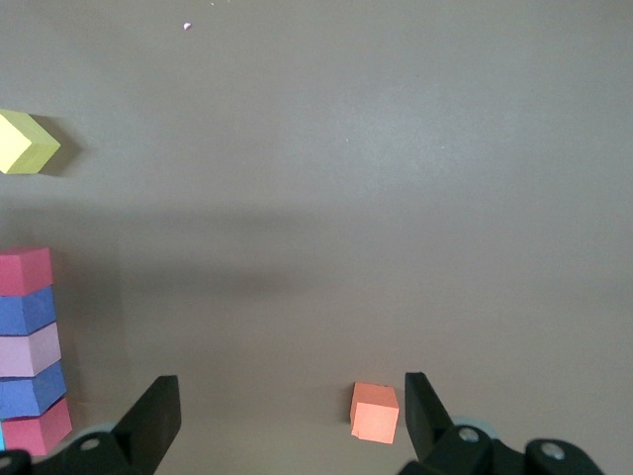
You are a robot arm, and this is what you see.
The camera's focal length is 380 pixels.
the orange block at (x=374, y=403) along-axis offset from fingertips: 371 mm.
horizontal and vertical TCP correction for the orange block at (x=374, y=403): Right 96 mm and down 226 mm.
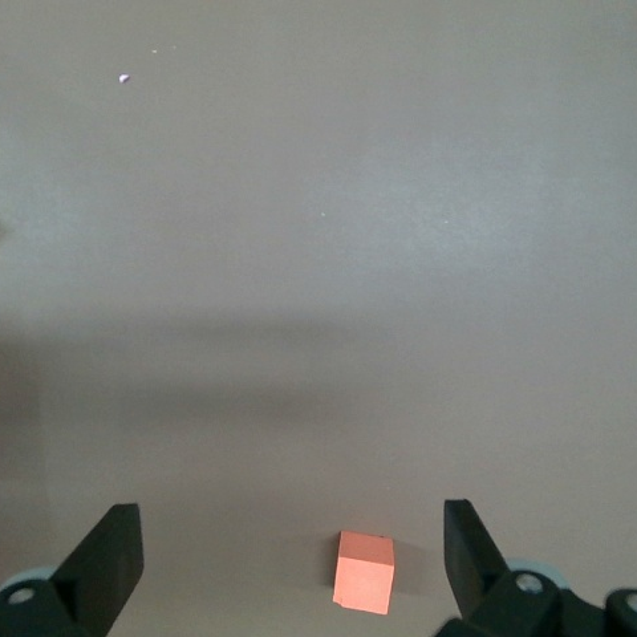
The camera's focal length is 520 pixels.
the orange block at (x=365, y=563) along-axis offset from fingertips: 368 mm.
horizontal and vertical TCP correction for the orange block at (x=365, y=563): Right 55 mm and down 250 mm.
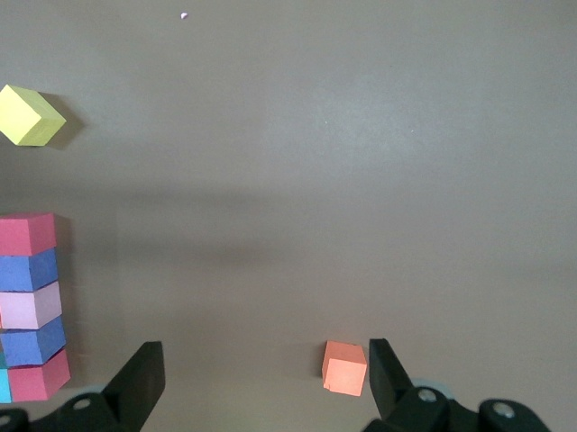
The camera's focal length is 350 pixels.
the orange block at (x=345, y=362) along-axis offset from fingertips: 374 mm.
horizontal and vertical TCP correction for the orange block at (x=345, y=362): Right 103 mm and down 219 mm.
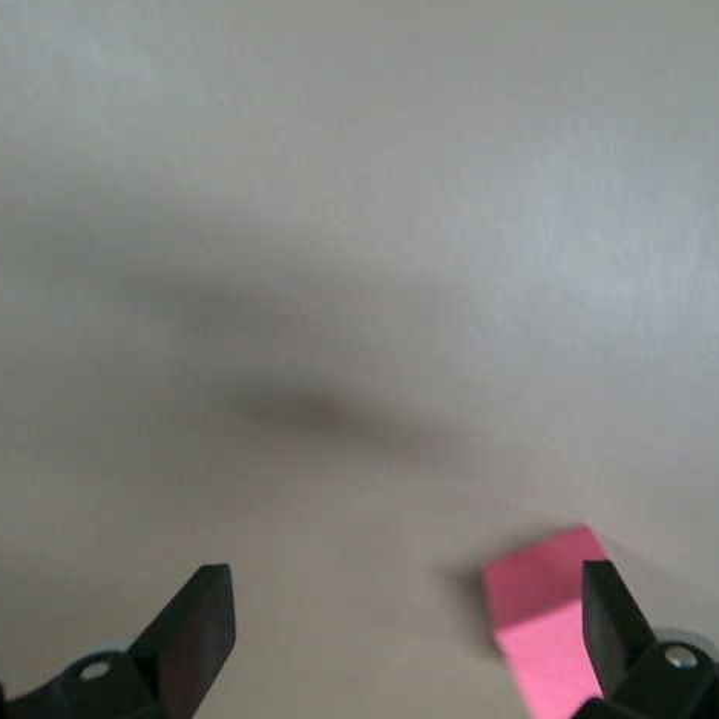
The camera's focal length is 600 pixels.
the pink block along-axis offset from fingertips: 103 mm.
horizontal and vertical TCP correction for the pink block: Right 50 mm and down 59 mm.
